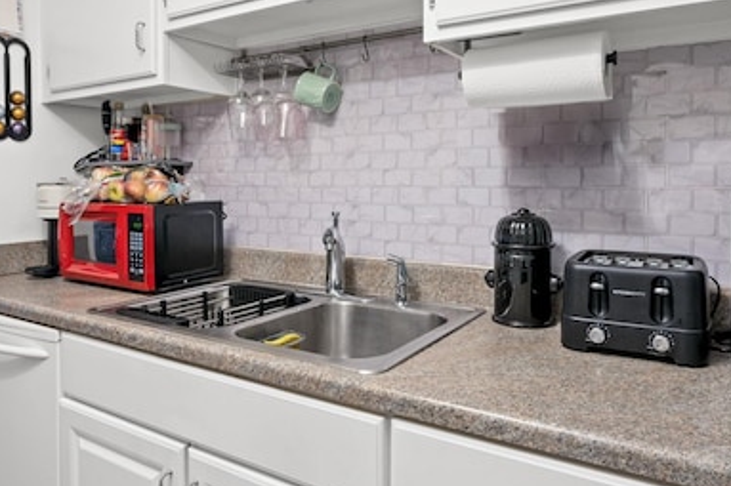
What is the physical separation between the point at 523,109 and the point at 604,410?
84 cm

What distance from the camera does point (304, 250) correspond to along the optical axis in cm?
187

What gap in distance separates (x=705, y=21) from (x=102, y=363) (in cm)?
152

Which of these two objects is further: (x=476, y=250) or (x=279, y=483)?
(x=476, y=250)

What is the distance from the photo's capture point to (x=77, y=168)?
7.14ft

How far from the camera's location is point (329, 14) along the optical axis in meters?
1.60

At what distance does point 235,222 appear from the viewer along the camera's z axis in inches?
80.2

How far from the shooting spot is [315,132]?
5.97ft

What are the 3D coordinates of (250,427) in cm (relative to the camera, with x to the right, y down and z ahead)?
(-22, 34, 113)

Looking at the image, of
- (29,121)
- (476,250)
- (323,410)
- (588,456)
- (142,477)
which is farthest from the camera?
(29,121)

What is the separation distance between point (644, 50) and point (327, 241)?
0.93 m

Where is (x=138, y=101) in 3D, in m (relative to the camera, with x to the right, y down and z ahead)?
(-0.86, -0.54, 2.16)

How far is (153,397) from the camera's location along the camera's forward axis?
4.21 feet

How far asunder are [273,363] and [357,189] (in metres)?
0.78

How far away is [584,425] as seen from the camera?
84cm

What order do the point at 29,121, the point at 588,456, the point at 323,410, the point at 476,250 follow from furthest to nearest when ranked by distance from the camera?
the point at 29,121 → the point at 476,250 → the point at 323,410 → the point at 588,456

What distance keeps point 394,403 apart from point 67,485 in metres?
1.02

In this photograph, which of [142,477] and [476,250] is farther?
[476,250]

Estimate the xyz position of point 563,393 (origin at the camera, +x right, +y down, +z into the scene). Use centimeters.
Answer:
(31, 23, 95)

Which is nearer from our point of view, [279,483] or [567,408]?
[567,408]

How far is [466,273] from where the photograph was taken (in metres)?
1.56

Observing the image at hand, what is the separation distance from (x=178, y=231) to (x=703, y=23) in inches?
56.9

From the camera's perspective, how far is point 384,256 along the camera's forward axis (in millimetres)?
1716
